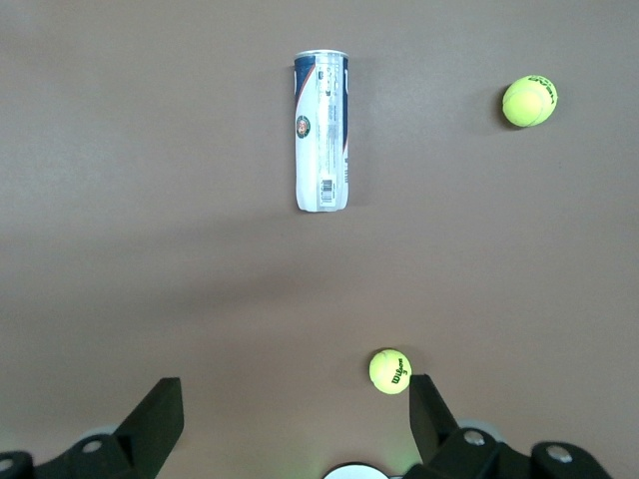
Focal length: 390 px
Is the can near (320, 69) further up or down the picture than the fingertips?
Up

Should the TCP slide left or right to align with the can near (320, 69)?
Right

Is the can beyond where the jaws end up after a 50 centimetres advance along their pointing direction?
No

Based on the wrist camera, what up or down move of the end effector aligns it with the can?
Up: 24.3 centimetres

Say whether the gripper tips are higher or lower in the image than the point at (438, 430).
Higher

